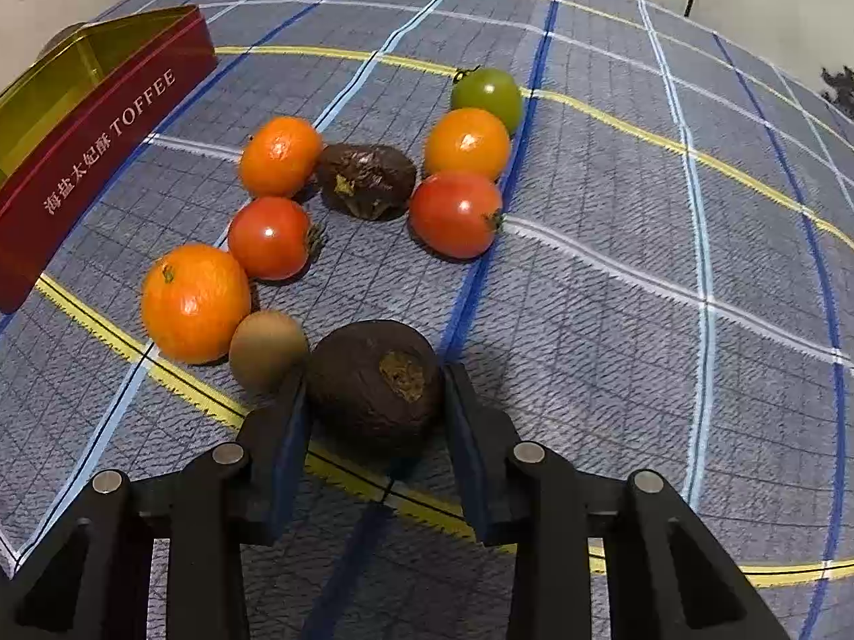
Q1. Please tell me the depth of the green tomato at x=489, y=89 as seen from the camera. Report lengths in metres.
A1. 0.171 m

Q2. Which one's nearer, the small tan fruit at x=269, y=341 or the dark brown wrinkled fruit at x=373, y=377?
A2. The dark brown wrinkled fruit

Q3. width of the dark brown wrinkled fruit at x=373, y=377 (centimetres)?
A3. 3.5 cm

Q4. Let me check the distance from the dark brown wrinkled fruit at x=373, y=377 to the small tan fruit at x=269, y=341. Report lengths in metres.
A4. 0.038 m

